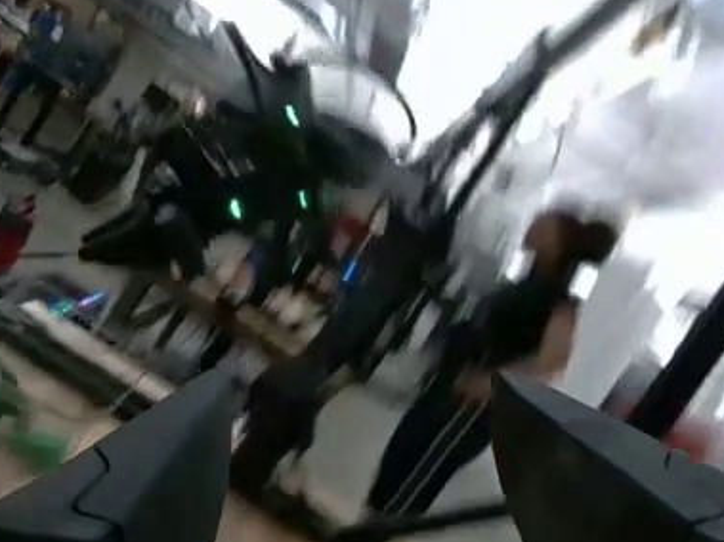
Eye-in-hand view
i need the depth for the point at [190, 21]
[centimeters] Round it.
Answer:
Estimated at 478 centimeters.
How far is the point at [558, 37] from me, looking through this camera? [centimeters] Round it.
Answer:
Its depth is about 298 centimeters.
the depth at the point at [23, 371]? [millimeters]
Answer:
It's about 688 millimeters away.
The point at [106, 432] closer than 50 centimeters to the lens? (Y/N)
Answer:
N
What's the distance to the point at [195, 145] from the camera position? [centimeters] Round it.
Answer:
49 centimeters or so.
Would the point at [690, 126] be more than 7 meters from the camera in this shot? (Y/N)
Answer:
N
